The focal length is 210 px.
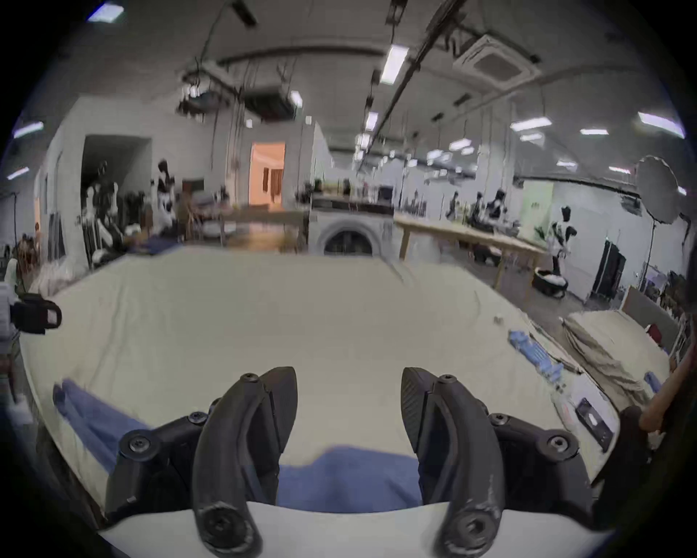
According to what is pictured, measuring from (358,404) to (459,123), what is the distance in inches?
342.26

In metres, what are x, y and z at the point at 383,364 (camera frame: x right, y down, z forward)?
(0.068, 0.167, 0.376)

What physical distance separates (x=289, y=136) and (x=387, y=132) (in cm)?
418.5

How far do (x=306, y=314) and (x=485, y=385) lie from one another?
17.53 inches

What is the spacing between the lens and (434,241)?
16.917 feet

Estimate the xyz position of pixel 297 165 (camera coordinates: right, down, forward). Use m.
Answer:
(-1.527, -3.372, 5.445)

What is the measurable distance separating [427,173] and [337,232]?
7274 millimetres

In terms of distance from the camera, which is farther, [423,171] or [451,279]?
[423,171]

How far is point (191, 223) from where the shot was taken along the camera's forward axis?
358.6 cm

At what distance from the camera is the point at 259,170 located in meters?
5.58

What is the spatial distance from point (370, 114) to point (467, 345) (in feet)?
23.58

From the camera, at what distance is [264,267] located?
2.598 feet

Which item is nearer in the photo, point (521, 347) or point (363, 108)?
point (521, 347)

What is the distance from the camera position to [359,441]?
229 millimetres

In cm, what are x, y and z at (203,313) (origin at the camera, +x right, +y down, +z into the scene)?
(-37.6, 8.9, 44.7)

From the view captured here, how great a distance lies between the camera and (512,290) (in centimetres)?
245.7

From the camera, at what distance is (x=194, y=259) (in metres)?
0.80

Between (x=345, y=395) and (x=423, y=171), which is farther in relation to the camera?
(x=423, y=171)

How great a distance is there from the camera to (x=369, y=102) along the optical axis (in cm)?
614.0

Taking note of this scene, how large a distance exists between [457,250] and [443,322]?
4568 mm

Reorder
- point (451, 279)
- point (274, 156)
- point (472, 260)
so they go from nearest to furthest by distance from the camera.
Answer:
point (451, 279) < point (472, 260) < point (274, 156)

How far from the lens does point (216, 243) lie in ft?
10.20

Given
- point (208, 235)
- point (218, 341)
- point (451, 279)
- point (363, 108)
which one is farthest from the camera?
point (363, 108)
